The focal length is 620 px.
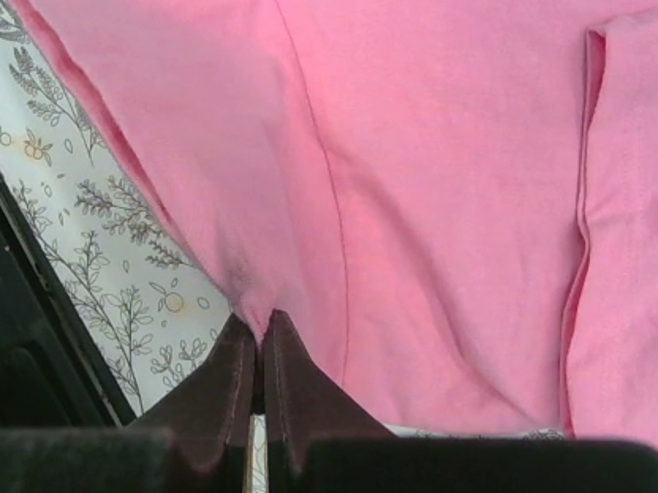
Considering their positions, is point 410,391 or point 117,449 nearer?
point 117,449

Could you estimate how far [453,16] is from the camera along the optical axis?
262 mm

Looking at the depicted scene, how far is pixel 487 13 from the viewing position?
26.1 centimetres

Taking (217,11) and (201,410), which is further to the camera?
(217,11)

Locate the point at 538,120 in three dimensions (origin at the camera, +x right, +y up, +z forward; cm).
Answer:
(8.7, 5.3, 26.9)

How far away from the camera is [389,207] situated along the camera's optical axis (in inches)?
10.86

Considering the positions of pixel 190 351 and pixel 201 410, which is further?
pixel 190 351

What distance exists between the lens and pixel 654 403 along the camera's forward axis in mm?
258

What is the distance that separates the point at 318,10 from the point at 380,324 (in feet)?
0.458

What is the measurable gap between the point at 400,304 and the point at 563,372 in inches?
2.83

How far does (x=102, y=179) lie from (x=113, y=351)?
0.271 feet

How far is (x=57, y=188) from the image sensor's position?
0.276 m

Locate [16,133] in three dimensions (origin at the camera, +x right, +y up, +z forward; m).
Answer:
(-0.143, 0.052, 0.272)

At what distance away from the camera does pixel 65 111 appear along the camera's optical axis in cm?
27.0

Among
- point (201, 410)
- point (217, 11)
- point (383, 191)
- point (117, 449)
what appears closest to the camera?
point (117, 449)

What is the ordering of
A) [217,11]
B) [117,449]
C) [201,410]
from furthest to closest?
[217,11] > [201,410] > [117,449]

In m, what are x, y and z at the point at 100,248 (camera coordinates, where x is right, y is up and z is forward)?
(-0.107, -0.001, 0.281)

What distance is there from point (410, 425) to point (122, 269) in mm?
153

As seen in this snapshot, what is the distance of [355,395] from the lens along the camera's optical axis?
29.2 centimetres

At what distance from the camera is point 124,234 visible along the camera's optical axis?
0.280 metres

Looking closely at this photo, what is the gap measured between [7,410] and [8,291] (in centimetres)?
6.0

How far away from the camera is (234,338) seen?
12.1cm

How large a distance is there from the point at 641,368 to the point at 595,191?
0.244 ft
